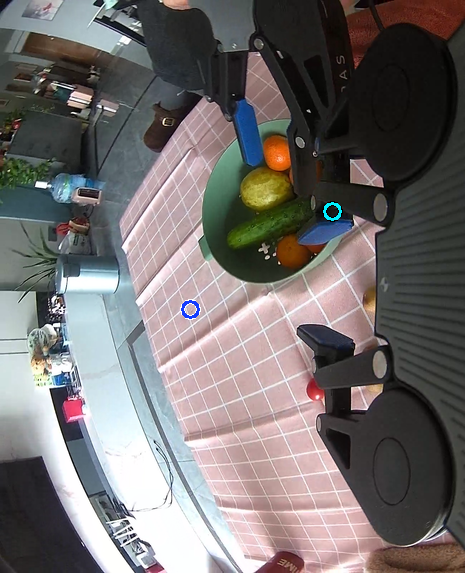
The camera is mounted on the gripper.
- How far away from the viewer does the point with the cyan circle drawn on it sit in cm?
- About 10.2 cm.
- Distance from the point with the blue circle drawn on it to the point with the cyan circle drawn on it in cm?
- About 40.0 cm.
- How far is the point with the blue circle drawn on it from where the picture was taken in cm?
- About 47.4 cm.
